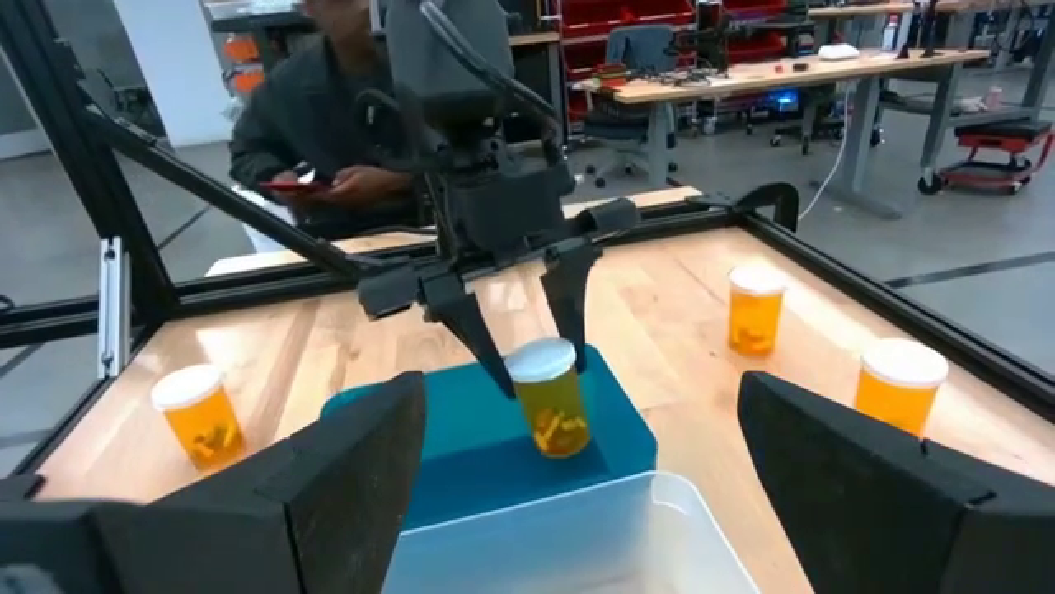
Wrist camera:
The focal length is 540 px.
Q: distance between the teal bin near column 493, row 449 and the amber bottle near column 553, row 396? about 9 cm
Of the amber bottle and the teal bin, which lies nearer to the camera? the amber bottle
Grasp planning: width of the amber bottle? about 4 cm
